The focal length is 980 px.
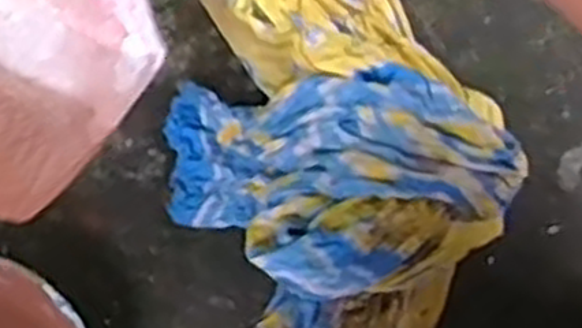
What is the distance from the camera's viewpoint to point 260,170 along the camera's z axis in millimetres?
748

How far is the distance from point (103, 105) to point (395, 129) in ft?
1.321

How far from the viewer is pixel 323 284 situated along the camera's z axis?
26.89 inches

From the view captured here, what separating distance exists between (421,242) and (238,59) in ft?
0.692

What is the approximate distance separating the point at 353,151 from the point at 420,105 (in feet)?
0.211

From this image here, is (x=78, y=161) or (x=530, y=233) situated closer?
(x=78, y=161)

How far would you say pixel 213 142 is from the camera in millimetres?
754

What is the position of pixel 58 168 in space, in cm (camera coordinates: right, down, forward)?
(-7.9, 0.2, 33.4)

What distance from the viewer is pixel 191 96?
757 mm

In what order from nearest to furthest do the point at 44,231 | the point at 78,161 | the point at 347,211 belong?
the point at 78,161
the point at 347,211
the point at 44,231

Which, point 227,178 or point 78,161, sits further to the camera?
point 227,178

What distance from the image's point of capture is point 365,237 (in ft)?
2.214

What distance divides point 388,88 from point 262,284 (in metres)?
0.176

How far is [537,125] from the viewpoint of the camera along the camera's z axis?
0.774 metres

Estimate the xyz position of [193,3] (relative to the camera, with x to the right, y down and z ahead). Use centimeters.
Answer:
(-7.7, -12.8, 78.1)

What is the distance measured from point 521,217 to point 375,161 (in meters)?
0.141

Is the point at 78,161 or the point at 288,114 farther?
the point at 288,114

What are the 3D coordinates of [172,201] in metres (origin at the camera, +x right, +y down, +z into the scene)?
(-0.090, 0.029, 0.751)

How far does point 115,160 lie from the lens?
2.548 ft

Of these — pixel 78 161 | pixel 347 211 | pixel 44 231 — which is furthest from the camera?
pixel 44 231

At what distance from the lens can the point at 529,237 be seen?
2.468 feet

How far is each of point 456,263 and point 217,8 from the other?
0.874 ft

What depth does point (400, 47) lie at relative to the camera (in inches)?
30.37
